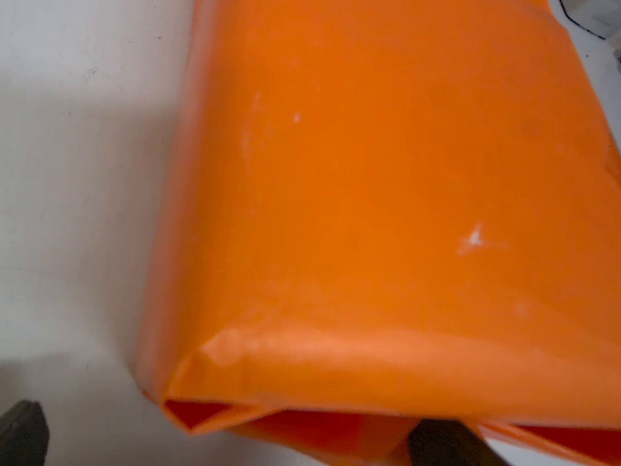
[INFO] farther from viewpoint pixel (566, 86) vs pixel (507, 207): pixel (566, 86)
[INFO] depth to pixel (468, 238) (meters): 0.09
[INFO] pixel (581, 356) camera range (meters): 0.10
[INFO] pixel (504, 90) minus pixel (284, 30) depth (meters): 0.04
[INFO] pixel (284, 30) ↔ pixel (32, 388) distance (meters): 0.12
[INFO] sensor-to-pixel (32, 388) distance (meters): 0.10
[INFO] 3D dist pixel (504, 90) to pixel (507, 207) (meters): 0.05
